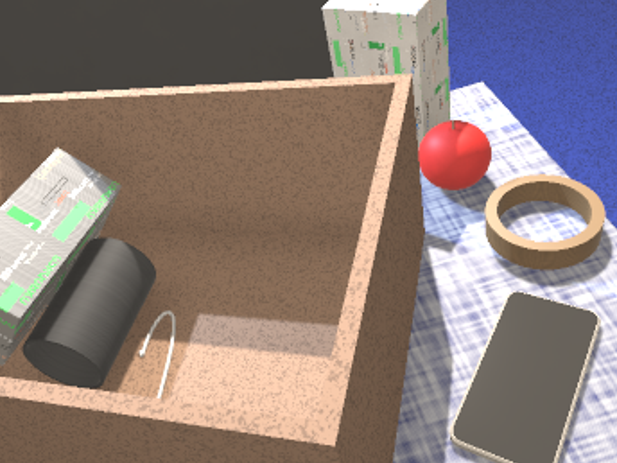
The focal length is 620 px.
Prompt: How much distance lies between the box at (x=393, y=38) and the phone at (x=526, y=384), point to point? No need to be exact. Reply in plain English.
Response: Looks like 0.32 m.

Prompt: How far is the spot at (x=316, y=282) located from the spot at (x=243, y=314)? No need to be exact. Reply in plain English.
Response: Close to 0.07 m.

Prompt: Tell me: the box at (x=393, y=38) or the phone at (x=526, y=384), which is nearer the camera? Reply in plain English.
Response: The nearer one is the phone.

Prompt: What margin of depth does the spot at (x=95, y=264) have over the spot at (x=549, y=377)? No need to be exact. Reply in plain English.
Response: Just about 0.08 m.

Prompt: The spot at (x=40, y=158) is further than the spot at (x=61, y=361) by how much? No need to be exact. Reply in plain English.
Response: 0.08 m.

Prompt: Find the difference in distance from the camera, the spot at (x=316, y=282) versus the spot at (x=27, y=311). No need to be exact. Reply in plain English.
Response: 0.10 m more distance.

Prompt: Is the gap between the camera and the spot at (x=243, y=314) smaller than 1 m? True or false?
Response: true

